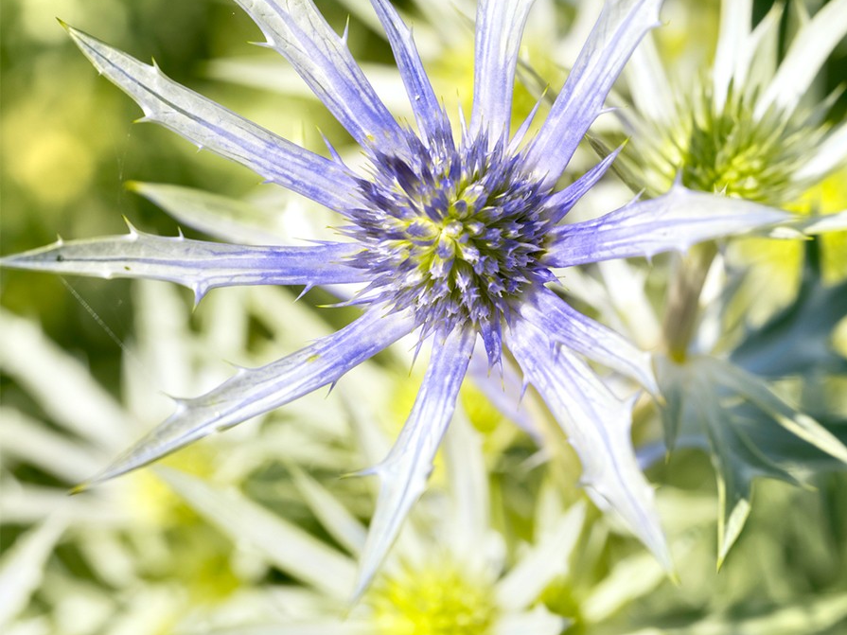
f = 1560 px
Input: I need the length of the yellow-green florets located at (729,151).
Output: 1.8 centimetres
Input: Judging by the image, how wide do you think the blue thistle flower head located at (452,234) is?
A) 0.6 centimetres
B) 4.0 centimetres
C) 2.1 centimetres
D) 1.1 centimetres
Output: C
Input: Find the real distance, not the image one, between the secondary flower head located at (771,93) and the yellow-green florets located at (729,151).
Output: 1.1 centimetres
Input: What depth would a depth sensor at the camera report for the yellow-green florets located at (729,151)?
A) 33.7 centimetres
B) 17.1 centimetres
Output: B
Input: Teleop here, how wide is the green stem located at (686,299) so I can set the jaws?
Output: 0.4 centimetres
